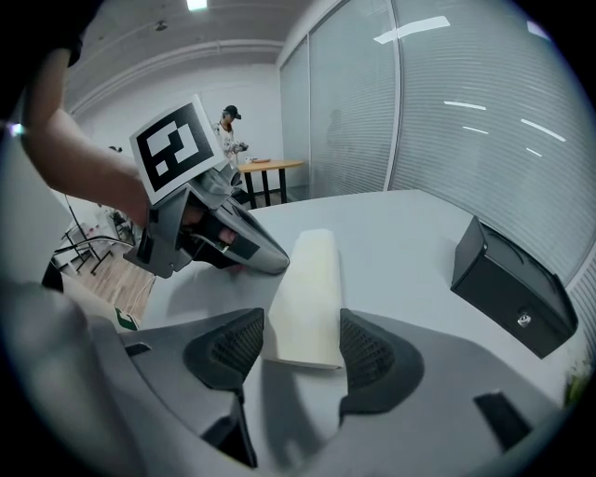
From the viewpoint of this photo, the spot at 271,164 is 141.4cm away.
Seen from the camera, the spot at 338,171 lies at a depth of 123.7cm.
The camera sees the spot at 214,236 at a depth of 11.9cm.
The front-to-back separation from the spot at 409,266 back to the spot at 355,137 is 73.3cm.
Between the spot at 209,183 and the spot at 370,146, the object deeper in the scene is the spot at 370,146.
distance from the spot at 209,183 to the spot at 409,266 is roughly 27.7cm
